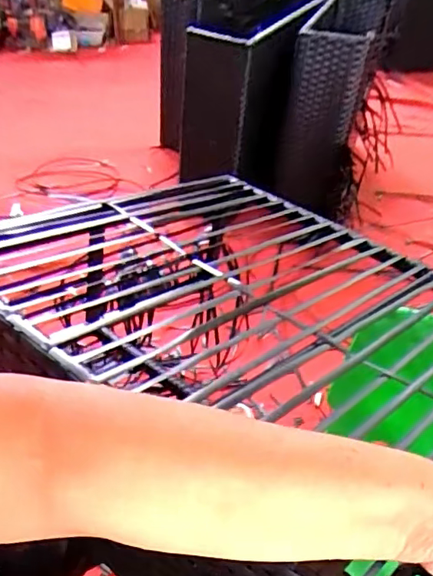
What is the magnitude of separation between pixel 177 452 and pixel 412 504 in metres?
0.12

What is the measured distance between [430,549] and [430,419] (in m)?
0.18

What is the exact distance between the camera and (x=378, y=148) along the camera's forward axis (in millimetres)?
1691

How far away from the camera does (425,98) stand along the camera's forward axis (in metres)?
2.46

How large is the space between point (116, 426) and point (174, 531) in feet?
0.22

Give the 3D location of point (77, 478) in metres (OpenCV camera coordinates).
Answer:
(-0.071, 0.099, 0.253)

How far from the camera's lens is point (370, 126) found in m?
1.73

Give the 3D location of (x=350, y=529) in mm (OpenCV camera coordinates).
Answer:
(71, 128, 262)

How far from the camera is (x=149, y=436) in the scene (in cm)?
25.8

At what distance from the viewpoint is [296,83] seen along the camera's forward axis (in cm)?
160.9

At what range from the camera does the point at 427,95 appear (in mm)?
2489

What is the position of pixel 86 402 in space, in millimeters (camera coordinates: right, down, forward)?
(-69, 62, 268)

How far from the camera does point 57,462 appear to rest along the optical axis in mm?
254

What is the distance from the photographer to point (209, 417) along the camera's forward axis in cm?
27.3

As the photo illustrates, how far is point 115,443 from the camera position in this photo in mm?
256

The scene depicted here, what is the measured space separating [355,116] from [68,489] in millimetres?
1555
